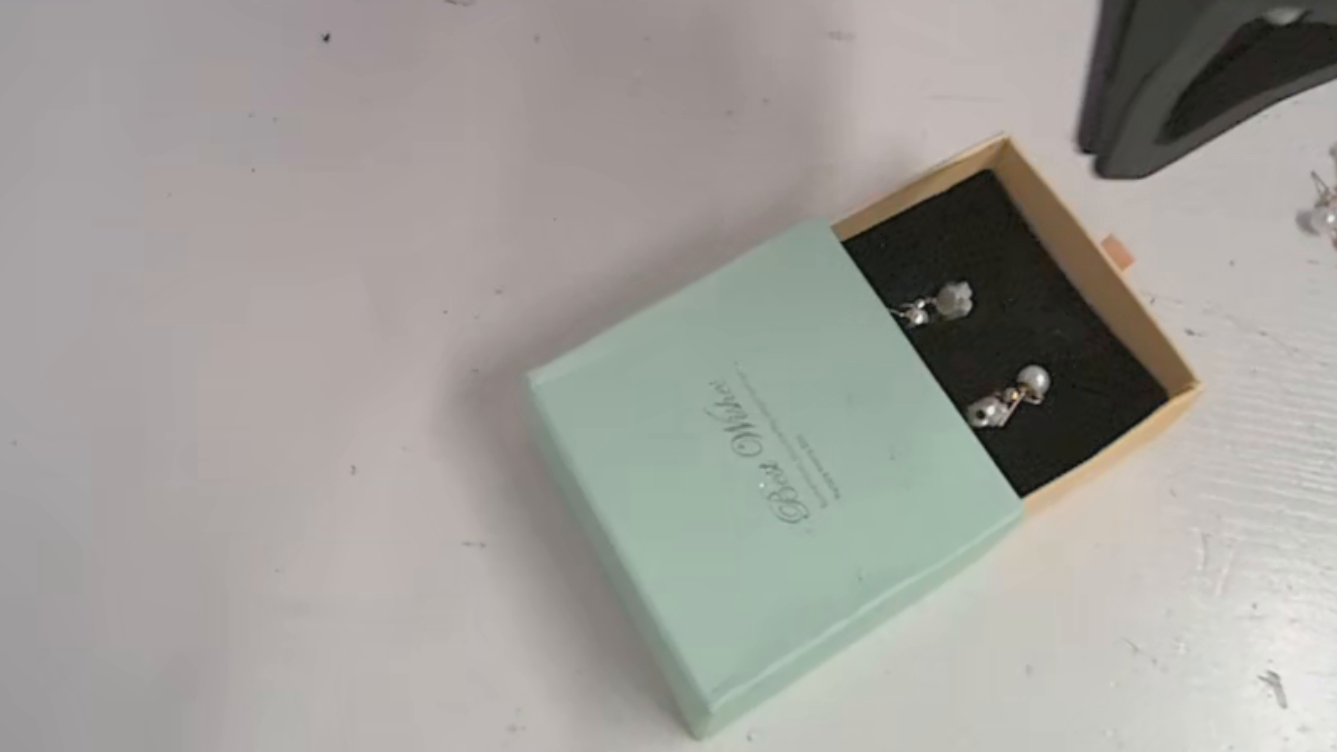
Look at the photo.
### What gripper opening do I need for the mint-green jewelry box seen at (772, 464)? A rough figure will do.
The breadth of the mint-green jewelry box seen at (772, 464) is about 0.09 metres.

